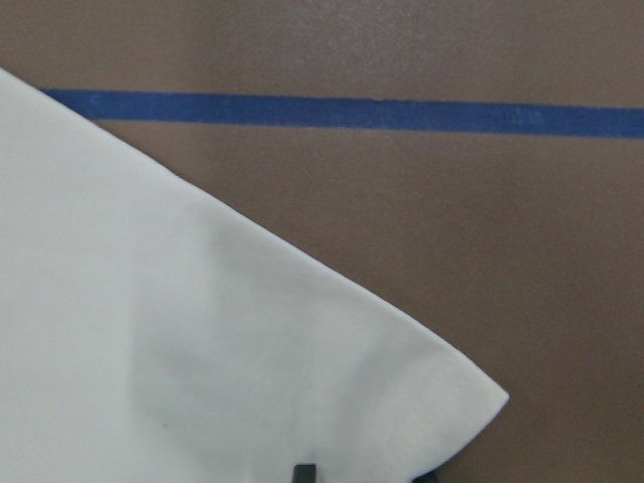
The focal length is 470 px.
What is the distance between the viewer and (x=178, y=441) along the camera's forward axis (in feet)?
0.50

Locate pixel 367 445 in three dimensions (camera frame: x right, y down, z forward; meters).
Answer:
(0.014, 0.066, 0.150)

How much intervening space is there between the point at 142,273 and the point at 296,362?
6.0 centimetres

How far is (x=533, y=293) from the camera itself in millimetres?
153

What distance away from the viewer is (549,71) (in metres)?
0.16

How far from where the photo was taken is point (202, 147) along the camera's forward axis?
15.8cm

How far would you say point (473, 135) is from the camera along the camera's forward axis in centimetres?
15.6

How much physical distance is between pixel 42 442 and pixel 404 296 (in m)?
0.13

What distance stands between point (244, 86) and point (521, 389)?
5.39 inches

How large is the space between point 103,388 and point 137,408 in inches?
0.52

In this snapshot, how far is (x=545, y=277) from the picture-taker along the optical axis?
6.03 inches

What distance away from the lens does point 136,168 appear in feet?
0.52

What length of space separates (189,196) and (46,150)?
0.05 meters

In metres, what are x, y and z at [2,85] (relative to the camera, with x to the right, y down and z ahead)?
(-0.111, -0.054, 0.160)

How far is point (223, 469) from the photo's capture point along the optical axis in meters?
0.15

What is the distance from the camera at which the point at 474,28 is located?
0.516 feet

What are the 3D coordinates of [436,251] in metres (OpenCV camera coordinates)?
(0.037, 0.004, 0.155)

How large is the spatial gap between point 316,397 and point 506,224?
8.5 cm
